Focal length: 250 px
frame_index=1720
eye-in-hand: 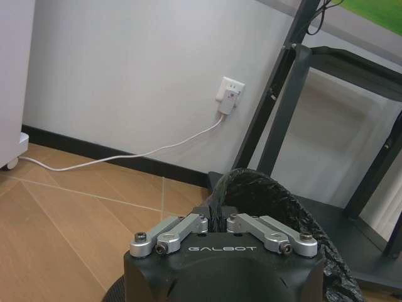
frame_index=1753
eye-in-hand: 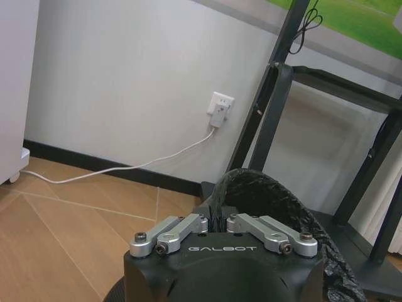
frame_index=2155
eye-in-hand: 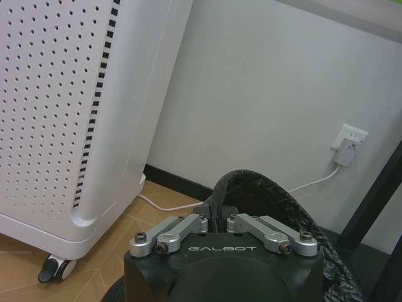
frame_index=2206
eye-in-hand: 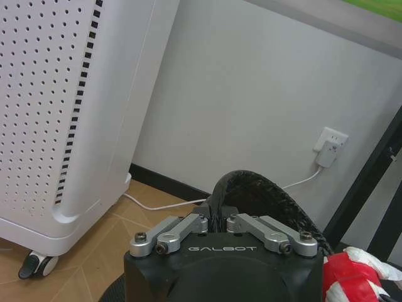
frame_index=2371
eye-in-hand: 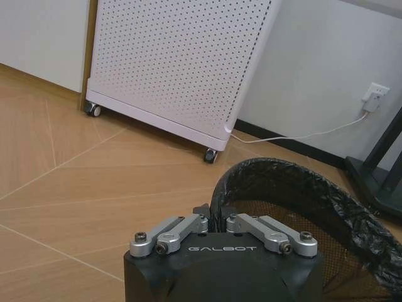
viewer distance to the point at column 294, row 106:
123.7 cm
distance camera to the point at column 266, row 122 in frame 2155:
81.0 cm
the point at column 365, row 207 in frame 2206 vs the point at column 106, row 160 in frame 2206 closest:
the point at column 106, row 160 in frame 2206
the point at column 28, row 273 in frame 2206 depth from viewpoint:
43.5 cm
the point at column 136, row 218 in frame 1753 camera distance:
78.9 cm
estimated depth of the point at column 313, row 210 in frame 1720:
96.4 cm
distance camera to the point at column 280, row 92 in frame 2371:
122.7 cm
